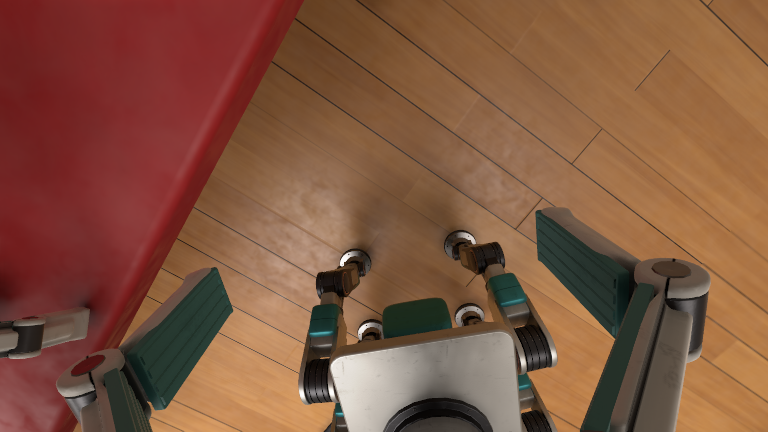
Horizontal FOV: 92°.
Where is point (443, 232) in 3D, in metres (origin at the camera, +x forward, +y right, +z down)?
(1.125, 0.180, 0.050)

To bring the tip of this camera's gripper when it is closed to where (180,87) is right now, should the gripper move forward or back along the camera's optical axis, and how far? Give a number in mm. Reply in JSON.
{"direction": "forward", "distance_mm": 92}

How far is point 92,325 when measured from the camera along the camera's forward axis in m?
0.331

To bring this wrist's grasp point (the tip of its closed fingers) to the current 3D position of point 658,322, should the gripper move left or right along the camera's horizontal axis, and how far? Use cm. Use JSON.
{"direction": "right", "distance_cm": 7.1}

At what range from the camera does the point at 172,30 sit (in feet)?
0.824

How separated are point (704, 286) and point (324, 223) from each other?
1049 millimetres

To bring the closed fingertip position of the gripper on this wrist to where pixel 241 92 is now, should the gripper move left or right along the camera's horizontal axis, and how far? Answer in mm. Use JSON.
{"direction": "left", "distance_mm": 105}

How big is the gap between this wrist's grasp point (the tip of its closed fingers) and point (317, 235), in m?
0.976

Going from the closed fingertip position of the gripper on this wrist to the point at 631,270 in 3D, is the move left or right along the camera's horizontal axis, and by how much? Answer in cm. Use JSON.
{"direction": "right", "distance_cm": 7.8}

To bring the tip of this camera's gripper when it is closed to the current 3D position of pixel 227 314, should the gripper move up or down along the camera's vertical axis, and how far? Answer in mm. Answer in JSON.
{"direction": "down", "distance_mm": 24}

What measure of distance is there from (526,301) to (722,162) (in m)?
0.816

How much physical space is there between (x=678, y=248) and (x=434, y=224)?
763 millimetres

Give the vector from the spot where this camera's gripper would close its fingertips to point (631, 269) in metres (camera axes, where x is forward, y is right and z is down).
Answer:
(-0.058, 0.078, -0.005)

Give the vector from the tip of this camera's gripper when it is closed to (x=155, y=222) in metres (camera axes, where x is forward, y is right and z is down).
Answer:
(0.128, -0.181, -0.016)

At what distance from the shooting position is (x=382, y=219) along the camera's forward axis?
43.68 inches

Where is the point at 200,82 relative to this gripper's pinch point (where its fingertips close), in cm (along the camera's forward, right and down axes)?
(9.1, -12.7, -11.5)

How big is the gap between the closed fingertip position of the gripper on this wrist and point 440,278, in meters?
1.039

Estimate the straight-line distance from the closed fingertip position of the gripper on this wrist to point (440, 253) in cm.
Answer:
99.8

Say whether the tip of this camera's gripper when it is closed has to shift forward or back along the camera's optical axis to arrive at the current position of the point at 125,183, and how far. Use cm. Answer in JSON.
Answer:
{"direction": "forward", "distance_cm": 11.6}

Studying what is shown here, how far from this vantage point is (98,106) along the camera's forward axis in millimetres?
268
